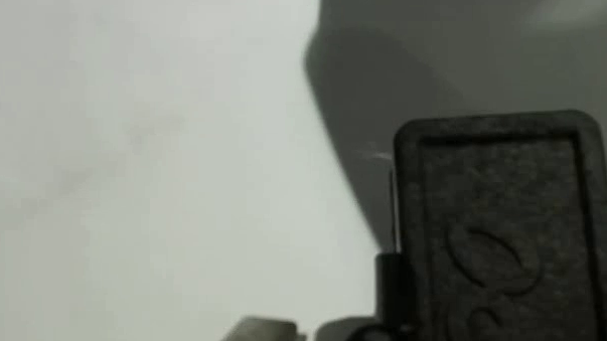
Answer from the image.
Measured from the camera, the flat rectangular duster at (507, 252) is 15.1 cm away.
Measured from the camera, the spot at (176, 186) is 29.8 cm away.
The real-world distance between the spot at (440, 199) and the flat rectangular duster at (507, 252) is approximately 1.8 cm.
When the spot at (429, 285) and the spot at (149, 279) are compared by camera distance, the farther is the spot at (149, 279).
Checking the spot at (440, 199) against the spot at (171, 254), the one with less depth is the spot at (440, 199).
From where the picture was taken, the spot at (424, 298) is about 14.8 cm away.
